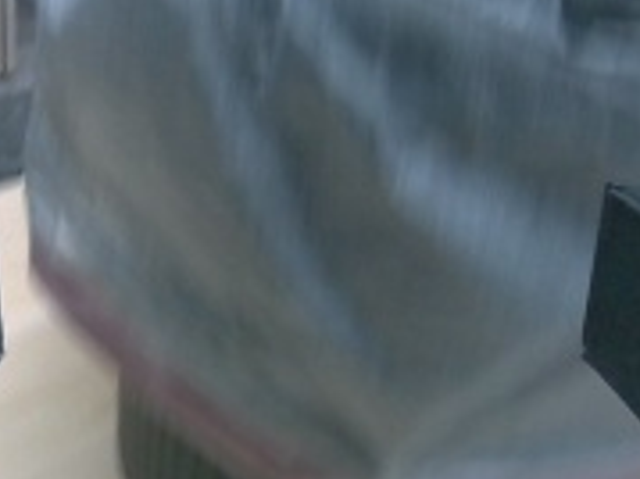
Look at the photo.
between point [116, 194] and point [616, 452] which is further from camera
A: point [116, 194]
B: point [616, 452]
B: point [616, 452]
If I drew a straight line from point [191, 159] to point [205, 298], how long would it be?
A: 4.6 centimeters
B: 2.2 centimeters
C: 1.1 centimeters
A: 4.6 centimeters
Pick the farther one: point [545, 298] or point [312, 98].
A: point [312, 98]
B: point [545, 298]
B: point [545, 298]
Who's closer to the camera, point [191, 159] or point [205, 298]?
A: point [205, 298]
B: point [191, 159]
B: point [191, 159]
